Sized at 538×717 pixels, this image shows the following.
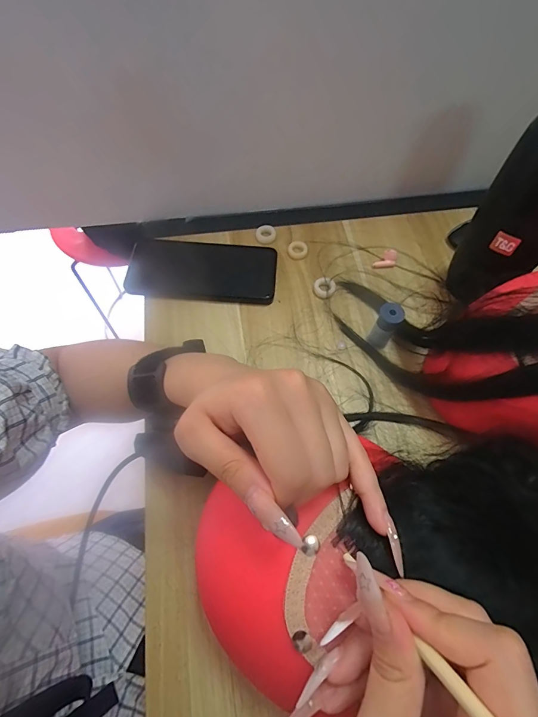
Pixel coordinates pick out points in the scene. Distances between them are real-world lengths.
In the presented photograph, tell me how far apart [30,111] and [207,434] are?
0.302 metres

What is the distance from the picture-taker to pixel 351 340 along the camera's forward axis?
379 mm

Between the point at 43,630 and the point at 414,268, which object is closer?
the point at 43,630

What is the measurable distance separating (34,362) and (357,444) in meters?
0.274

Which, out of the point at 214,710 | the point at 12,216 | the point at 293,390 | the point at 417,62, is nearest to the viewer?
the point at 293,390

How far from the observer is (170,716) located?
0.797 feet

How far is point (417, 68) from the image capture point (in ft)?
1.237

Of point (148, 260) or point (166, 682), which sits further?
point (148, 260)

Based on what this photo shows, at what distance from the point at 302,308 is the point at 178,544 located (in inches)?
9.77

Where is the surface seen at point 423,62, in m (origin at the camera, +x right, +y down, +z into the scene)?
(0.157, -0.300, 0.374)

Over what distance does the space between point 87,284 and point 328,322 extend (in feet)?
2.373

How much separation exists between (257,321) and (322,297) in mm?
77

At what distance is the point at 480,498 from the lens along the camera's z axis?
292 mm

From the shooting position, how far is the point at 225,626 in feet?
0.679

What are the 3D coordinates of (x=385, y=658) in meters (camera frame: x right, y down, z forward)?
(0.045, 0.115, 0.141)

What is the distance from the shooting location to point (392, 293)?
406mm

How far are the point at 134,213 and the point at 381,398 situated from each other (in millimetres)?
383

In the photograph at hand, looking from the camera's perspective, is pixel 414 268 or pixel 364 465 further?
pixel 414 268

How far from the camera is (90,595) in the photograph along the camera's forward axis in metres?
0.379

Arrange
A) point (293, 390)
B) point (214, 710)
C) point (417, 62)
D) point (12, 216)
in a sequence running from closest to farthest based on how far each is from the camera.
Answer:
point (293, 390)
point (214, 710)
point (417, 62)
point (12, 216)

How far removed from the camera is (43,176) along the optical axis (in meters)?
0.383

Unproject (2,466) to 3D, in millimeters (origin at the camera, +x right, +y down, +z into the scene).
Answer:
(-164, 67, 227)

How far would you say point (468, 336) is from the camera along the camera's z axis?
290mm
